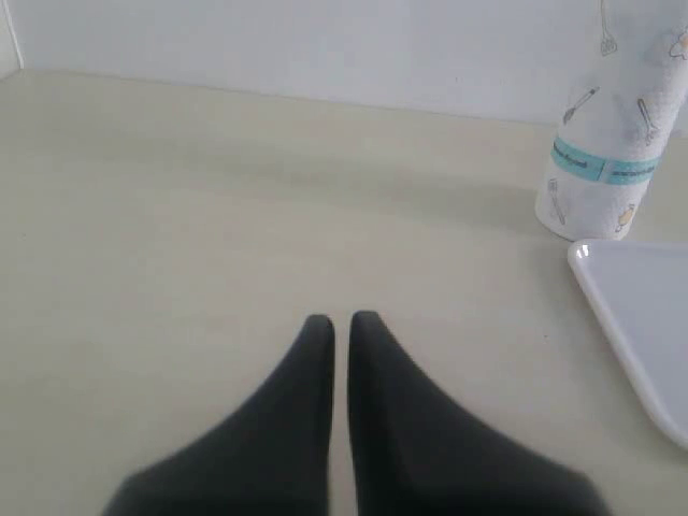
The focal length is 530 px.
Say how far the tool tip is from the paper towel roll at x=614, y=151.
359 mm
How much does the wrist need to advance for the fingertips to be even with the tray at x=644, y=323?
211 mm
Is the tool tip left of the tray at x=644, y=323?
yes
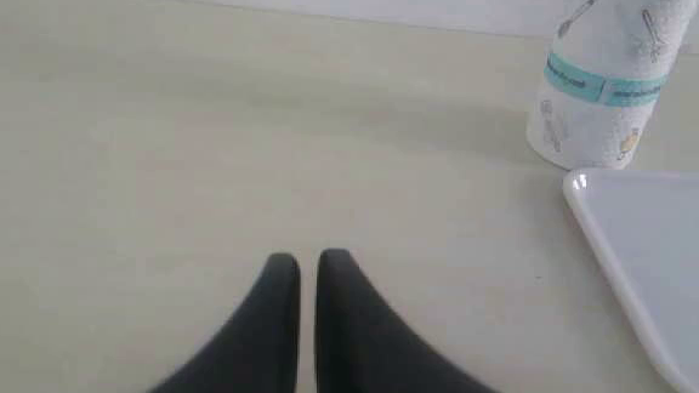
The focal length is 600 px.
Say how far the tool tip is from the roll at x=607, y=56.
357 mm
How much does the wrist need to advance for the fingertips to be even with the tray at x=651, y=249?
223 mm
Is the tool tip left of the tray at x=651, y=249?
yes
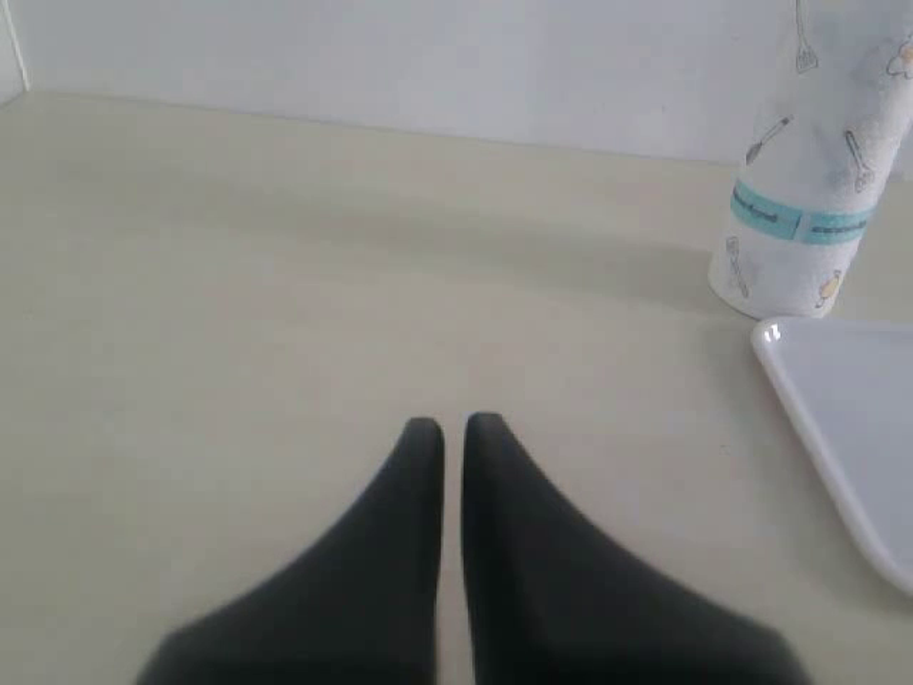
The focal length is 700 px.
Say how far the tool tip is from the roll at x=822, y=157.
354 mm
